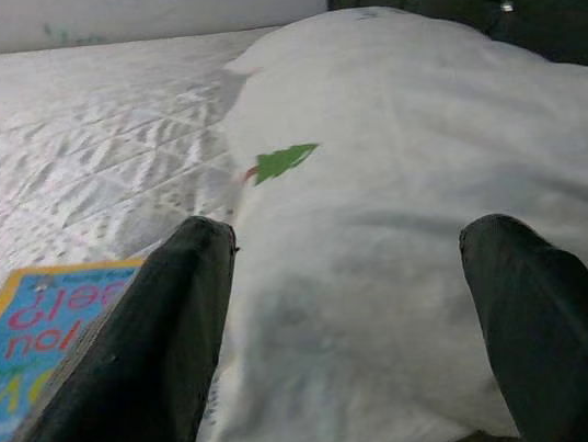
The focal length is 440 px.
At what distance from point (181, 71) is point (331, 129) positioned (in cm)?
78.1

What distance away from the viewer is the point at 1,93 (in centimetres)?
93.5

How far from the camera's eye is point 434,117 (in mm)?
271

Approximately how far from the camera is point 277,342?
0.25 metres

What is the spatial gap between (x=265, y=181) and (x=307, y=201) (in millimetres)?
39

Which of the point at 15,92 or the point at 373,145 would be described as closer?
the point at 373,145

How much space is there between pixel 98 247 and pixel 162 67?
0.68 metres

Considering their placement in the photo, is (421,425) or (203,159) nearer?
(421,425)

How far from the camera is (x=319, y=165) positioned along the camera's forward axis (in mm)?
272

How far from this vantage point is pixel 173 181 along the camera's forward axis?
55.6 cm

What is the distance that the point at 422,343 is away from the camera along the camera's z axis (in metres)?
0.24

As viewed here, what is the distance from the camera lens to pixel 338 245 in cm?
24.3

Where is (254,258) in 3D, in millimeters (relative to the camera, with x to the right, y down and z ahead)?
(-22, 21, 257)

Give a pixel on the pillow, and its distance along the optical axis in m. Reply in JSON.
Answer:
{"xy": [404, 162], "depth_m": 0.254}

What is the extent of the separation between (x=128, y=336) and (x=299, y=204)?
0.655ft

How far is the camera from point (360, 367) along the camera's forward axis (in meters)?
0.25

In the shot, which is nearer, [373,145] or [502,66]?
[373,145]

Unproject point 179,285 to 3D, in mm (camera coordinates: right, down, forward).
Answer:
(-18, 10, 71)
